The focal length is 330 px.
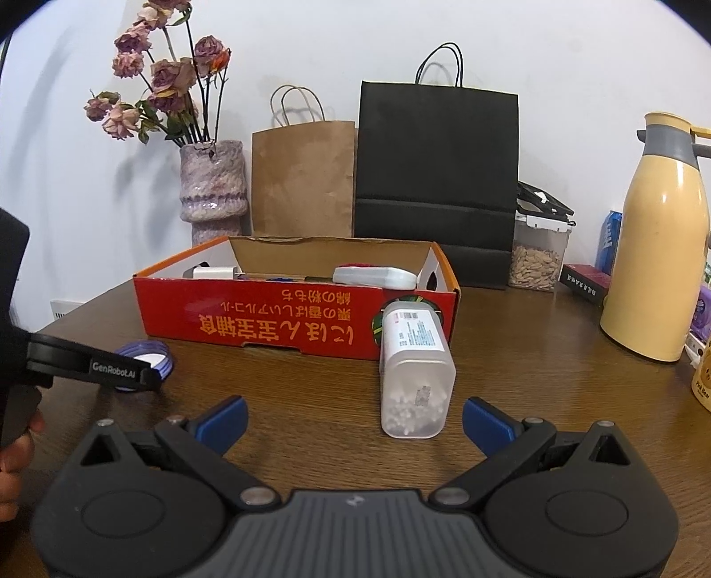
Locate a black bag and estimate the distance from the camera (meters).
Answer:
(438, 178), 0.453 meters

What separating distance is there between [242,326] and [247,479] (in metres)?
0.25

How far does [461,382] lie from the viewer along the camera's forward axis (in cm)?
26.4

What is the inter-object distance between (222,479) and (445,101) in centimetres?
53.2

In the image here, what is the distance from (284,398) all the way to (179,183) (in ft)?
2.09

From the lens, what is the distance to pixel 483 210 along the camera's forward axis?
0.46 m

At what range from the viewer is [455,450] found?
192mm

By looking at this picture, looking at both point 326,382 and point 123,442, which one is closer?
point 123,442

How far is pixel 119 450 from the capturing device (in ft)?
0.20

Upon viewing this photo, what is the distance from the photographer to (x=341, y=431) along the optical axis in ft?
0.69

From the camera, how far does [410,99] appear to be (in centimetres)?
41.7

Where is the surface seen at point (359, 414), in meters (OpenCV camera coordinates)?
(0.002, 0.066, 0.227)

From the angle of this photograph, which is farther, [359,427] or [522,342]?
[522,342]

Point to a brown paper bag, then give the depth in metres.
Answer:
[305, 178], 0.524 metres

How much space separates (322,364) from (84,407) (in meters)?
0.22

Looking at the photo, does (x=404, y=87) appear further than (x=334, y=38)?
No

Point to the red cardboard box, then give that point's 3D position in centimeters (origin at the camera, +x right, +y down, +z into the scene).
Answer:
[267,320], at (-7.9, -0.1, 28.7)

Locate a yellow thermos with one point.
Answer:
[658,249]

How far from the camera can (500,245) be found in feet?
1.54

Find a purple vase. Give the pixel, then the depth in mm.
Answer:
(213,187), 502 mm

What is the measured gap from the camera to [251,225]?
2.109ft

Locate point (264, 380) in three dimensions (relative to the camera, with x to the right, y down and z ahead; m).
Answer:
(-0.076, 0.049, 0.261)
